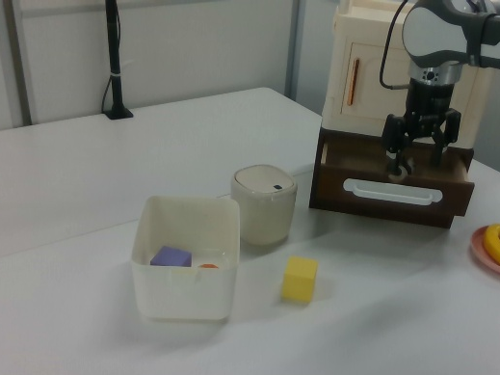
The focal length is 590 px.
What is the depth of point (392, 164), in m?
1.06
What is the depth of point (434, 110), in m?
0.99
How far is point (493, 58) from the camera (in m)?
0.74
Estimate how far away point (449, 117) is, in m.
1.05
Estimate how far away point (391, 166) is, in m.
1.06
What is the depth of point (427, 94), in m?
0.98
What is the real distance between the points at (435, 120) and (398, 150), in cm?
8.5
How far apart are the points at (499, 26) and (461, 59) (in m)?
0.07
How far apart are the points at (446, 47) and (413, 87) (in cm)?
20.6
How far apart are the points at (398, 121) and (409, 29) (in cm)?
20.0
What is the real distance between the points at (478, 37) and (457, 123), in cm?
32.1
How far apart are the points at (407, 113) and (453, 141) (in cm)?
11.8
